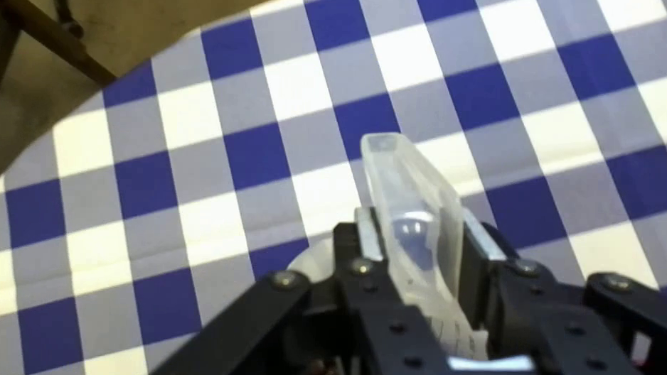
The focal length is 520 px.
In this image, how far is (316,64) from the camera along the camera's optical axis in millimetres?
384

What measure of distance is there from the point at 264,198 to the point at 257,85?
0.086m

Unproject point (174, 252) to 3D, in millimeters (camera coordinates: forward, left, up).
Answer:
(357, 110, -45)

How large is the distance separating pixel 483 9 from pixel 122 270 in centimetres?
31.9

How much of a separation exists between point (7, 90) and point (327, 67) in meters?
1.149

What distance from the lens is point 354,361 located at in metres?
0.112

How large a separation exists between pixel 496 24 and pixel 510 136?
85 millimetres

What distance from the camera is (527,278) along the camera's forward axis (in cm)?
12.7

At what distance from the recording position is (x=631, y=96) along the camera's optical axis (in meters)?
0.362

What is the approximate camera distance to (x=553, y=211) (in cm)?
34.7

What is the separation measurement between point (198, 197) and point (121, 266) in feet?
0.233

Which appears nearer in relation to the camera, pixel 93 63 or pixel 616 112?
pixel 616 112

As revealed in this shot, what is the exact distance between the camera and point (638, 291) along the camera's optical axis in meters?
0.122

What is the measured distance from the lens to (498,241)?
14.9 cm

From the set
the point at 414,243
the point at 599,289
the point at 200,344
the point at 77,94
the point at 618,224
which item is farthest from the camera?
the point at 77,94

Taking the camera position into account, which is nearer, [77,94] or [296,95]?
[296,95]

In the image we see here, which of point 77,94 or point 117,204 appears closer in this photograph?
point 117,204

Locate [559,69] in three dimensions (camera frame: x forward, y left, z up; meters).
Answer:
(0.371, -0.157, 0.082)

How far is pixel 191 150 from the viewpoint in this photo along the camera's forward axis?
1.227 feet

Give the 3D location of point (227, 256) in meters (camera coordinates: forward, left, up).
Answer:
(0.354, 0.072, -0.047)

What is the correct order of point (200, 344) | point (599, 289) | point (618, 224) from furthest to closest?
1. point (618, 224)
2. point (599, 289)
3. point (200, 344)

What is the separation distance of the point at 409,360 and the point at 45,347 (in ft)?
1.114

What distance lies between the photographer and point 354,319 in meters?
0.108
